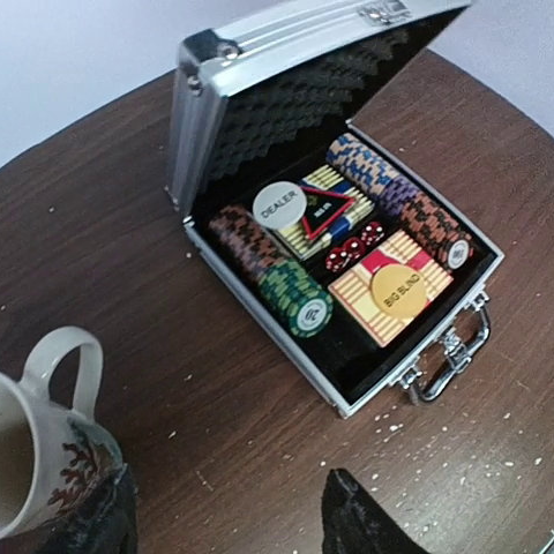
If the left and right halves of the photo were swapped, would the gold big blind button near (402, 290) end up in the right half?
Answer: no
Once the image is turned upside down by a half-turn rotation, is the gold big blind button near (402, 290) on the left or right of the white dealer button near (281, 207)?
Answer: left
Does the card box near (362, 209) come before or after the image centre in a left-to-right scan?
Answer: after
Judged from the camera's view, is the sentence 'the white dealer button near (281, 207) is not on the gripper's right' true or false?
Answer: false
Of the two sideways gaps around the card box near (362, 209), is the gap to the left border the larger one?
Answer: yes
